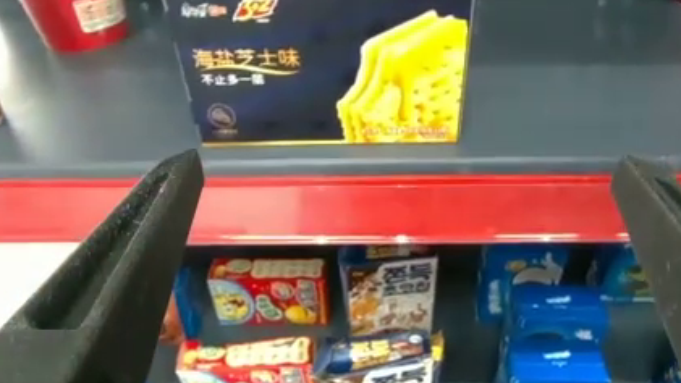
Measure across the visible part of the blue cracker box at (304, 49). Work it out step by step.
Physical size ≈ 15.7 cm
Opposite edges: (176, 52), (468, 46)
Size in the image = √((468 − 176)² + (52 − 46)²) = 292 px
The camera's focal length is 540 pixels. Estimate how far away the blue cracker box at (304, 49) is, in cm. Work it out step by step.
Distance = focal length × physical size ÷ size in the image = 540 × 15.7 ÷ 292 = 29.0 cm
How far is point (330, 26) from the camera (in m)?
0.277
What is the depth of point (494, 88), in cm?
37.6
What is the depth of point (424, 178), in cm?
30.6
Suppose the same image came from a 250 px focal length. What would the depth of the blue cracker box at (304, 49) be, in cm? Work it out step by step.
Distance = focal length × physical size ÷ size in the image = 250 × 15.7 ÷ 292 = 13.4 cm
